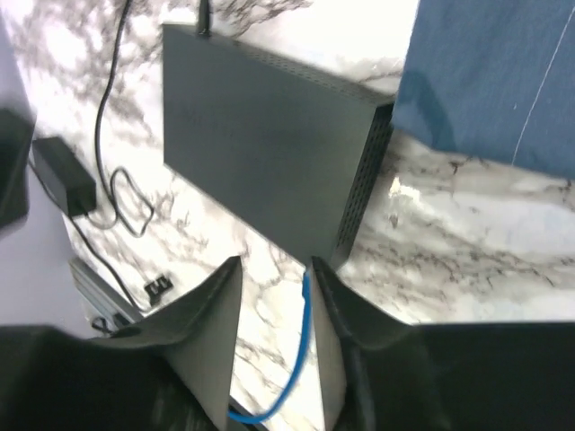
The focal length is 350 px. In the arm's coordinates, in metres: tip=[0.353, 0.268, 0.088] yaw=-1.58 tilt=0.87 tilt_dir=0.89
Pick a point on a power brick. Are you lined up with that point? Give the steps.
Power brick: pixel (63, 175)
Going straight down, the gripper lands at: (336, 232)
Error right in the picture ≈ -0.410 m
Error up in the picture ≈ -0.036 m (measured parallel to the ground, though from here the point appears above the landing spot)
Picture right, in the arm's axes = (cos(yaw), sin(yaw)) = (cos(-1.58), sin(-1.58)) = (-0.009, -1.000)
Picture up, in the arm's axes = (-sin(yaw), cos(yaw)) = (1.000, -0.009)
Move = error right · picture right + error up · picture up = -0.410 · (-0.009, -1.000) + (-0.036) · (1.000, -0.009) = (-0.032, 0.410) m
New position = tip + move = (0.353, 0.268) + (-0.032, 0.410) = (0.321, 0.678) m
Distance to move = √((-0.032)² + 0.410²) = 0.411 m
Lined up (within 0.02 m)? 0.411 ≥ 0.02, so no
